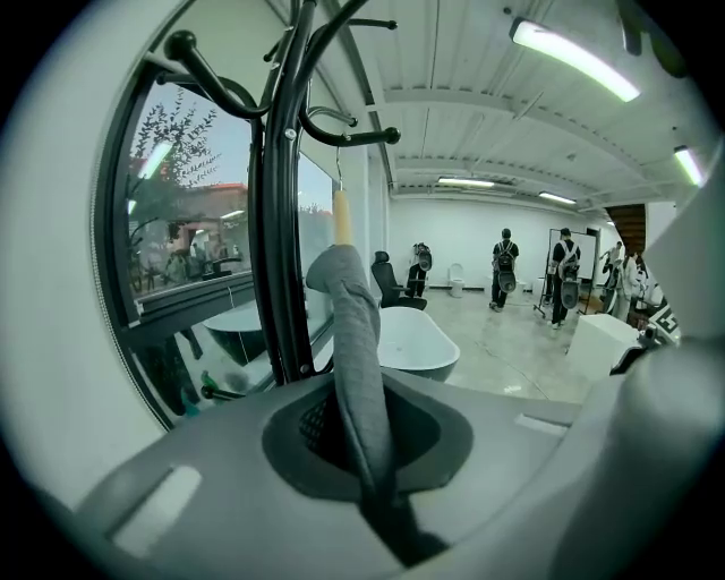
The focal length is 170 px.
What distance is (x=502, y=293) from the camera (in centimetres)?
278.6

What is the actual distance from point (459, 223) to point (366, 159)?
333.4 centimetres

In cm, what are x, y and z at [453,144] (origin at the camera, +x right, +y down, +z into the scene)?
(146.1, -230.1, 205.6)

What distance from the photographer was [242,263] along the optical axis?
60.9 cm

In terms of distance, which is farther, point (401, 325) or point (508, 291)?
point (508, 291)

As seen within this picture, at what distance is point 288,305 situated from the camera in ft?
0.55

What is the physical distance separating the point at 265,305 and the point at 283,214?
0.09 metres

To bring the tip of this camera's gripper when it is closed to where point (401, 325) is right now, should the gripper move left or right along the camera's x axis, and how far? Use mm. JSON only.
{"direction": "right", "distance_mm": 403}

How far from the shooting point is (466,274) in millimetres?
4026

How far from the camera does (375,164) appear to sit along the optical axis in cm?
224.3

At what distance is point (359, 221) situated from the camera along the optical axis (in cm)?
150.1

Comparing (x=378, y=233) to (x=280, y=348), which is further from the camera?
(x=378, y=233)

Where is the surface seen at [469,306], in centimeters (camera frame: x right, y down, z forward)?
(222.8, 38.5, 320.1)

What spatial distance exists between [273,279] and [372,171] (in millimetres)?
2750

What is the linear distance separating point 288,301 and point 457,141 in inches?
129.04

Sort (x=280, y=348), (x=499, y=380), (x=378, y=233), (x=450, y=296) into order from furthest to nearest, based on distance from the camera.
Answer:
(x=450, y=296), (x=378, y=233), (x=499, y=380), (x=280, y=348)

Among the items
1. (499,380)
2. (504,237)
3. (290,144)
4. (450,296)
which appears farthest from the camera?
(450,296)

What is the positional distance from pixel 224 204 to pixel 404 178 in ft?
13.05

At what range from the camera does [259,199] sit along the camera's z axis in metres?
0.14

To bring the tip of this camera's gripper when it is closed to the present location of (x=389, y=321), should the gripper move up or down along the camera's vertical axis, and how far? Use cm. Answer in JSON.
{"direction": "down", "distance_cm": 29.9}

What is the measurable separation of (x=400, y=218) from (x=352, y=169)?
2999 millimetres

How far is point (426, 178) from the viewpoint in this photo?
3345 millimetres

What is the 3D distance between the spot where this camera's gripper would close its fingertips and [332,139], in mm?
218

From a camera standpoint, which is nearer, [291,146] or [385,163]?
[291,146]

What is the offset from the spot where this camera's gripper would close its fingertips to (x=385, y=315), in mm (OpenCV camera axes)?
(242, 241, 1688)

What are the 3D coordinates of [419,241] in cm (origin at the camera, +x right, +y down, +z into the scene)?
(145.6, -117.3, 413.2)

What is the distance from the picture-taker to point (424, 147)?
2.29 meters
